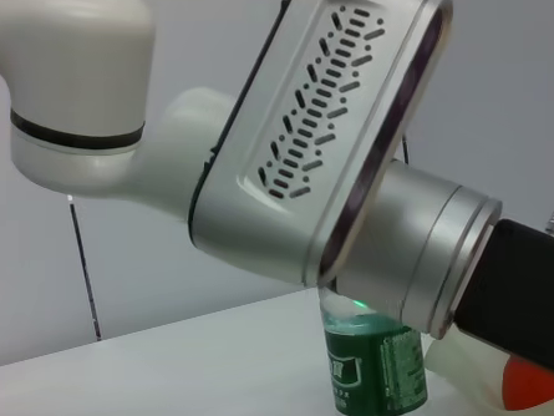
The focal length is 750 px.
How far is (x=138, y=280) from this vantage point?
856 millimetres

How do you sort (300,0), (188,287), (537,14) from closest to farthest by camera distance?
(300,0) < (537,14) < (188,287)

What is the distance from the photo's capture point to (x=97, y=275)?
2.760 ft

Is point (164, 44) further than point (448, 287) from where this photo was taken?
Yes

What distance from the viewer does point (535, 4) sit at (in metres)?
0.693

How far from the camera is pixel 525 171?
0.743m

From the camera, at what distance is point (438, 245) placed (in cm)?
28.9

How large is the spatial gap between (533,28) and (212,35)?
34.5 cm

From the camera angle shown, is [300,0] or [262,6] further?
[262,6]

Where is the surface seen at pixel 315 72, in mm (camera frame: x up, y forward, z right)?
(47, 266, 14)

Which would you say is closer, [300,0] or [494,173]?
[300,0]

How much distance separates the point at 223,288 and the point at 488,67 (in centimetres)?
38.4

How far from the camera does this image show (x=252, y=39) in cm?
87.0

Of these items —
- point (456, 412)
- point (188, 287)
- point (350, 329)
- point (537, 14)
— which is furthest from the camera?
point (188, 287)

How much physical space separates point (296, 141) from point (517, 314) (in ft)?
0.354

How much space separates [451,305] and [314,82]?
0.102 m

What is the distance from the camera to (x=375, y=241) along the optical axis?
0.295m

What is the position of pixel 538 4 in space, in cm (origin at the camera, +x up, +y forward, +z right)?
(18.4, 69.2, 23.6)

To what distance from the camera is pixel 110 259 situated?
84.4 centimetres

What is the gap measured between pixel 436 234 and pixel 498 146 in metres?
0.518

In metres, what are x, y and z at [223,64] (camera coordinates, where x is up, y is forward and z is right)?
(0.162, 0.862, -0.060)

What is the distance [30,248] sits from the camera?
816 mm
